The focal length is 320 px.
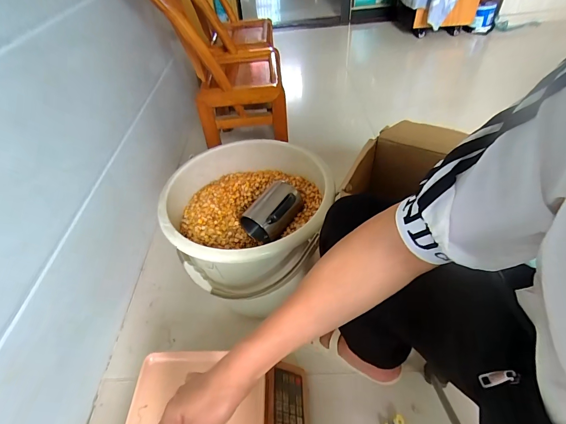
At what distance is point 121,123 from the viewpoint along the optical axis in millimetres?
826

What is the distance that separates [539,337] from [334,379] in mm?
455

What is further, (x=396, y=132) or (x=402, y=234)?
(x=396, y=132)

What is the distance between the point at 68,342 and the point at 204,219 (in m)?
0.368

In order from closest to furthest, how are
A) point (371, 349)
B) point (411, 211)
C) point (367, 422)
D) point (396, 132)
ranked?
1. point (411, 211)
2. point (371, 349)
3. point (367, 422)
4. point (396, 132)

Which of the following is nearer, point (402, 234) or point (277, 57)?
point (402, 234)

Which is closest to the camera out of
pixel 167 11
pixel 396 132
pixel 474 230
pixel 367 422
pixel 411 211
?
pixel 474 230

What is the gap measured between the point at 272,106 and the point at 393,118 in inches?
61.84

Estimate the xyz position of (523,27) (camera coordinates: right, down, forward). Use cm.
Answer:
(141.8, -109.5, 194.1)

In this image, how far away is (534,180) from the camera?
0.743 feet

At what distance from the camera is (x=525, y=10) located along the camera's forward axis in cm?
188.2

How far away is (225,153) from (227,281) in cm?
29.4

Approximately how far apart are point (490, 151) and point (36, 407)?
763mm

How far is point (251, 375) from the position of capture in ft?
1.073

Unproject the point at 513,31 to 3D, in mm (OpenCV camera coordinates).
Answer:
(1369, -1074, 1953)

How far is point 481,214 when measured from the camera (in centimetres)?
25.0

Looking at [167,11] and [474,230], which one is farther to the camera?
[167,11]

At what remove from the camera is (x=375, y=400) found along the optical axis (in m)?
0.647

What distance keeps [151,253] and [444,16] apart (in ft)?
6.550

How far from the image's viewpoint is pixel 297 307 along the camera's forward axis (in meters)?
0.327

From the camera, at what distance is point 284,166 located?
0.763 metres

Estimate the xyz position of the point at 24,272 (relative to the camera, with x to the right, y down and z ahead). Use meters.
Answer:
(-0.411, 0.096, 0.491)

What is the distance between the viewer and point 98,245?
75.2 cm
